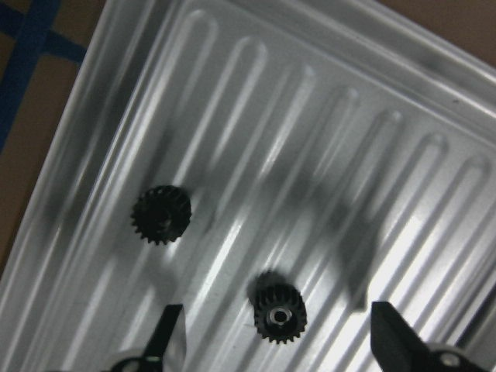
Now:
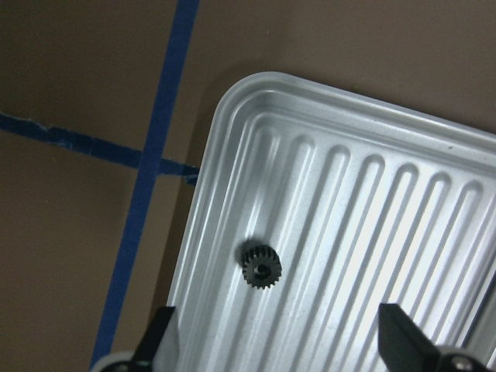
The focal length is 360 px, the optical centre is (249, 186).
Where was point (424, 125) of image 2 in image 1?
[424, 56]
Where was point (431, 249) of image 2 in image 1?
[405, 242]
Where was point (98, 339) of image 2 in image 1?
out of view
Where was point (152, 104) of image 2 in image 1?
out of view
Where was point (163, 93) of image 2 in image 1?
out of view
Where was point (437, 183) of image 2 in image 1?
[429, 147]
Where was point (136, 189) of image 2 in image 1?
[8, 68]
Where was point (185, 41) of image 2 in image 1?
out of view
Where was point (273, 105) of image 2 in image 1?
out of view
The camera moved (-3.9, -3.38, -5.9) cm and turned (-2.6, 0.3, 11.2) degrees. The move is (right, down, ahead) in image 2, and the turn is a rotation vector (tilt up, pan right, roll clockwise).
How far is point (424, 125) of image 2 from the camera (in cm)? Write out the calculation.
In image 1: (424, 56)
Lens distortion: small
With the camera's turn undone = (424, 56) rotated by (2.6, -0.3, -11.2) degrees = (394, 5)
Shift in y = 5 − 125 = -120 px
Pixels from centre = 5 − 186 = -181 px
Depth = (focal length × move down − pixels from centre × move ahead) ÷ shift = (360 × (-3.38) − (-181) × (-5.9)) ÷ (-120) = (-1216.8 − 1067.9) ÷ (-120) = -2284.7 ÷ (-120) = 19.0 cm
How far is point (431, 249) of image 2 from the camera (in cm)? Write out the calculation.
In image 1: (405, 242)
Lens distortion: small
With the camera's turn undone = (405, 242) rotated by (2.6, -0.3, -11.2) degrees = (408, 194)
Shift in y = 194 − 249 = -55 px
Pixels from centre = 194 − 186 = 8 px
Depth = (focal length × move down − pixels from centre × move ahead) ÷ shift = (360 × (-3.38) − 8 × (-5.9)) ÷ (-55) = (-1216.8 − (-47.2)) ÷ (-55) = -1169.6 ÷ (-55) = 21.3 cm
